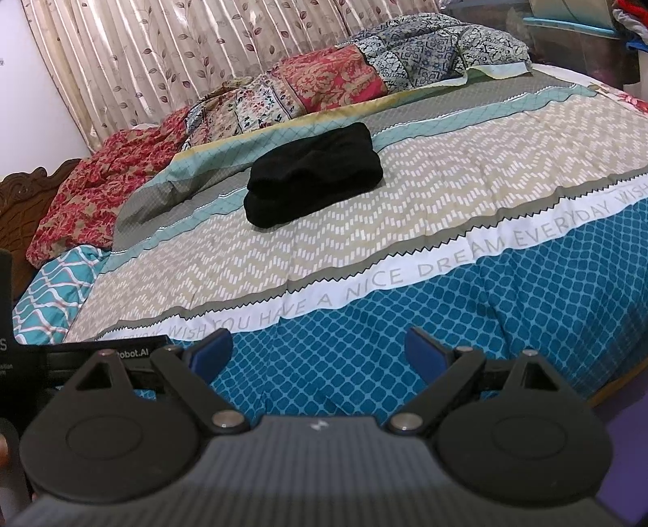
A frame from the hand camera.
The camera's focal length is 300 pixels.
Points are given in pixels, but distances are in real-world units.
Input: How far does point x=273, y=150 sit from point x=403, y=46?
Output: 544 millimetres
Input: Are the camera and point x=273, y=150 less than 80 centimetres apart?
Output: yes
